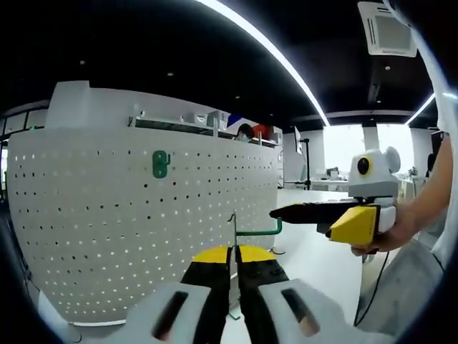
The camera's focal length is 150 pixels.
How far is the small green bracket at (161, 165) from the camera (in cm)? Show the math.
True size: about 4.4 cm
Opposite edges: (161, 150), (161, 178)
Size in pixels = 178 - 150 = 28 px
Depth = focal length * true size / size in pixels = 150 * 4.4 / 28 = 23.6 cm
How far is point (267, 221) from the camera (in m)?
0.47
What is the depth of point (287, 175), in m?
4.88
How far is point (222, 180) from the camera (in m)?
0.33
